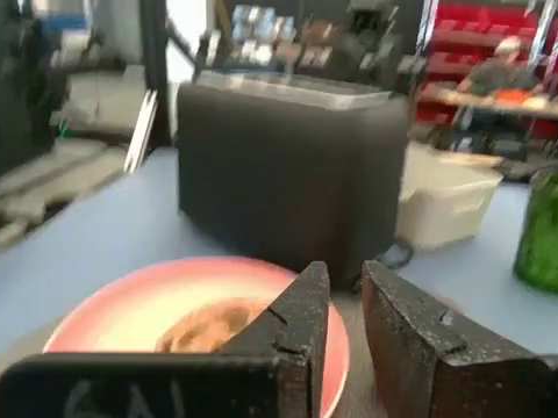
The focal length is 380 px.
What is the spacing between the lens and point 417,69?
522mm

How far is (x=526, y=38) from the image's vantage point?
3.541 m

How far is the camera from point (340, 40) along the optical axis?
1.701 feet

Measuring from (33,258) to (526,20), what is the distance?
456.0 centimetres

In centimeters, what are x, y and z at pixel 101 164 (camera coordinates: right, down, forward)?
(-30.8, -7.8, 67.4)

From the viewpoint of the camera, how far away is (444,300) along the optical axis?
1.180 feet

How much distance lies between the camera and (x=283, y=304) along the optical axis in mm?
74

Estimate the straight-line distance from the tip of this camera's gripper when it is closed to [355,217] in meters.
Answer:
0.221

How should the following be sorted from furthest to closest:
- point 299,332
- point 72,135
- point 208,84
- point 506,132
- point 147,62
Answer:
point 506,132 → point 72,135 → point 147,62 → point 208,84 → point 299,332

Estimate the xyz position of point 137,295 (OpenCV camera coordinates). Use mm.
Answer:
(-113, 70, 309)

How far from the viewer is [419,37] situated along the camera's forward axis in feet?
12.599

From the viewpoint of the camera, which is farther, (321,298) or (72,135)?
(72,135)

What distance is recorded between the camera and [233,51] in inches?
107.50

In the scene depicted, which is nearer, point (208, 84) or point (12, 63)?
point (208, 84)

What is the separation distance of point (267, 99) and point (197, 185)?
0.451 feet

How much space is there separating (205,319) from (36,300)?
16.3 centimetres

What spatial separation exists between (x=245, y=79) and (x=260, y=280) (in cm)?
21.7

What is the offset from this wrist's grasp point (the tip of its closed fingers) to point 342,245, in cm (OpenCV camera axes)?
(3.8, 1.4, 22.2)

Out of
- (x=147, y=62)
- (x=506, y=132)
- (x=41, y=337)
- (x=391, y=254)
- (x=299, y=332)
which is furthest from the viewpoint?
(x=506, y=132)

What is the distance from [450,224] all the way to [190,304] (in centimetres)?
31.2

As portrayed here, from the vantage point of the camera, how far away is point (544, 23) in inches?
137.26

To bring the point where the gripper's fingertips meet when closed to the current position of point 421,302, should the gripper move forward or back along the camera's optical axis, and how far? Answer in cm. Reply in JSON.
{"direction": "back", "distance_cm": 3.5}

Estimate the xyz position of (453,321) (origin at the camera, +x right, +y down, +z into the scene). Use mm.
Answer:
(32, 20, 65)

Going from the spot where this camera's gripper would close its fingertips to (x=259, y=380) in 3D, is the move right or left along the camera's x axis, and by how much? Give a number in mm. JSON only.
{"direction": "left", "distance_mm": 20}

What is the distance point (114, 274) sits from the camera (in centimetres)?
37.2

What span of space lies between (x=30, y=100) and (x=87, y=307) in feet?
2.095

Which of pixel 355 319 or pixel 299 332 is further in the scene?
pixel 355 319
